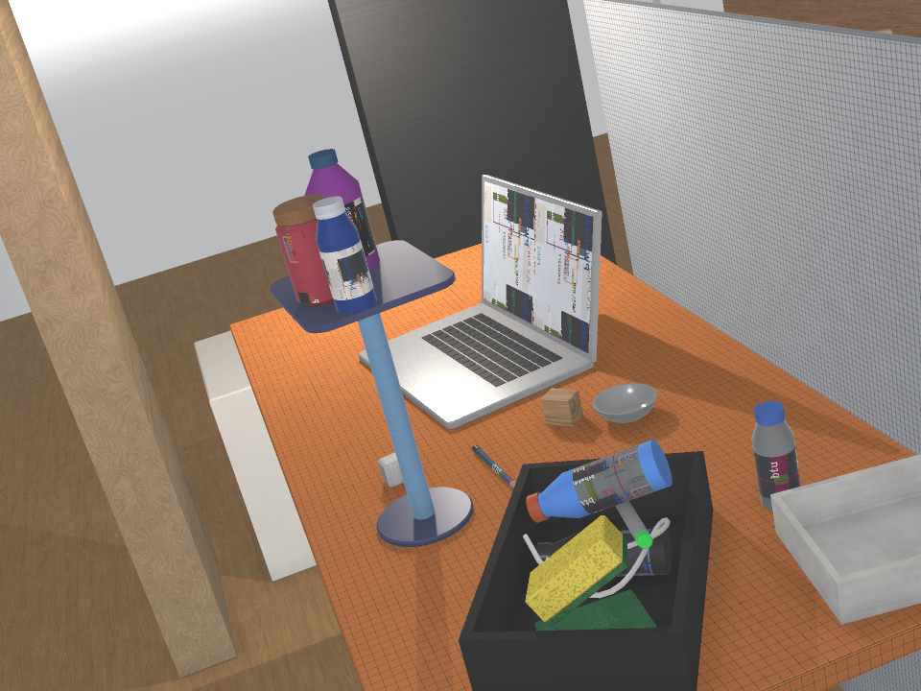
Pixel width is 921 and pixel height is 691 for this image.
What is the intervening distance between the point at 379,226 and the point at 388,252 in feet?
13.161

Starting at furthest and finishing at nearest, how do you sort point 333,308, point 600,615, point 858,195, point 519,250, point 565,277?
1. point 519,250
2. point 565,277
3. point 858,195
4. point 333,308
5. point 600,615

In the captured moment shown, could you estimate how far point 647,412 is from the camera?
1481 mm

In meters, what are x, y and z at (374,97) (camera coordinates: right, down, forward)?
(-0.171, -0.495, 2.341)

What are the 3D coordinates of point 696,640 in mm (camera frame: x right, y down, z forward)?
(214, 267, 1064)

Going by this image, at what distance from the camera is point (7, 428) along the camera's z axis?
4126 millimetres

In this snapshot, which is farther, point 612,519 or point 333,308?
point 612,519

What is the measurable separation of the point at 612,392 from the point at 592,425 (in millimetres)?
58

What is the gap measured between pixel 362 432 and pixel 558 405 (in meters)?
0.298

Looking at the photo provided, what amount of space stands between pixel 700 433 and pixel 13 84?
1.384 meters

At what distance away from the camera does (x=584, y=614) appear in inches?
44.10

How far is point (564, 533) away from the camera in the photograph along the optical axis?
1.298m

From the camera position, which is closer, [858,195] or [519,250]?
[858,195]

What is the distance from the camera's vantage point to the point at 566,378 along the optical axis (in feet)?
5.407

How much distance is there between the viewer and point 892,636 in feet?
3.411

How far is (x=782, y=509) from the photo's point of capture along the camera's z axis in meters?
1.169

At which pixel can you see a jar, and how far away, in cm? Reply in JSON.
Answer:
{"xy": [302, 250], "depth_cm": 119.8}

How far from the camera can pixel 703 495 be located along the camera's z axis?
121.3cm
